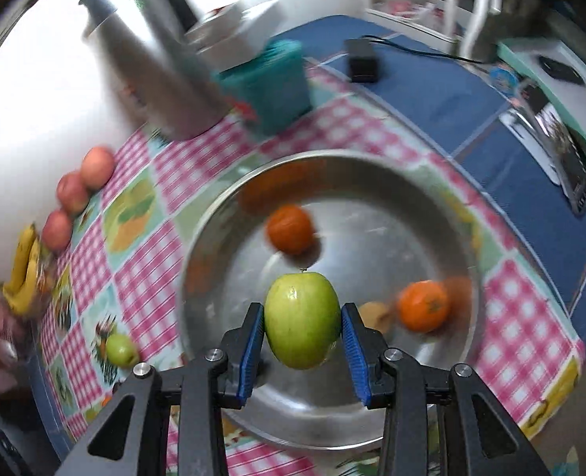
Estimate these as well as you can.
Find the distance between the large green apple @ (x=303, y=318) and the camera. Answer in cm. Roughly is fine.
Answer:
approximately 10 cm
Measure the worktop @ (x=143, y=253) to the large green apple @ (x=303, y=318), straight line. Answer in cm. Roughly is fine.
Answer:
approximately 24 cm
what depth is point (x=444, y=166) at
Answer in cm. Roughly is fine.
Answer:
approximately 20 cm
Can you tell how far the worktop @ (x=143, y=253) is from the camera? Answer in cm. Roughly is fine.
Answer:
approximately 25 cm
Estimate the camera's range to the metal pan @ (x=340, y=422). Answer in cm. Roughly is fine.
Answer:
approximately 14 cm
